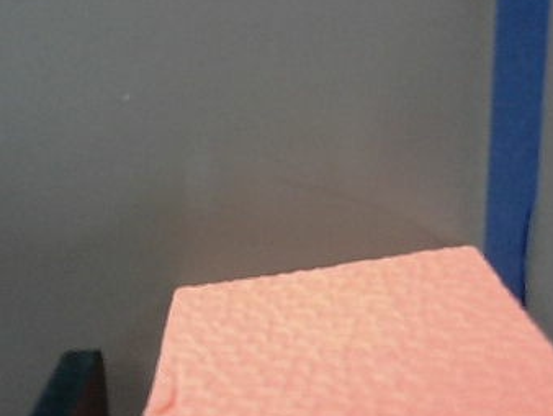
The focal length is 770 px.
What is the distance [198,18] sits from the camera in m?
0.133

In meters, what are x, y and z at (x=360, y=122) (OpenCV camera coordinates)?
(0.015, -0.016, 0.140)

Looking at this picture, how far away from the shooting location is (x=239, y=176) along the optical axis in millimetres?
142

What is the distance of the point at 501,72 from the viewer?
139 millimetres

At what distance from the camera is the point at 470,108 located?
0.461 feet

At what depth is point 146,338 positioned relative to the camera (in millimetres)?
152

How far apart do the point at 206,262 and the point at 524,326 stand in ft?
0.196

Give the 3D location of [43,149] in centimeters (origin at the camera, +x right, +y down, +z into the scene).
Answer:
(-4.3, -1.1, 13.9)

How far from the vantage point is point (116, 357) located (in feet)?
0.501

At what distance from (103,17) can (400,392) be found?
3.14 inches

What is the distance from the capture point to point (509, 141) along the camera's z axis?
14.3 cm

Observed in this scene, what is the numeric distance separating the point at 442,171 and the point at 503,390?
2.03 inches

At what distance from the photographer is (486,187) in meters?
0.145

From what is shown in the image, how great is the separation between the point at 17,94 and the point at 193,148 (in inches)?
1.29

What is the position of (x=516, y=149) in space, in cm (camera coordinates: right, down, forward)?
(4.5, -1.1, 14.3)

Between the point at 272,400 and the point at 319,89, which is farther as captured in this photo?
the point at 319,89

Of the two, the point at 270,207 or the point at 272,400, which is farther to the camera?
the point at 270,207

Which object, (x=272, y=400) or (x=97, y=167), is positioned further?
(x=97, y=167)

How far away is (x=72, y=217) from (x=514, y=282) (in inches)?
3.40

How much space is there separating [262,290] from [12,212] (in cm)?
4.9

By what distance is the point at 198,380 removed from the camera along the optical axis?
0.115 meters
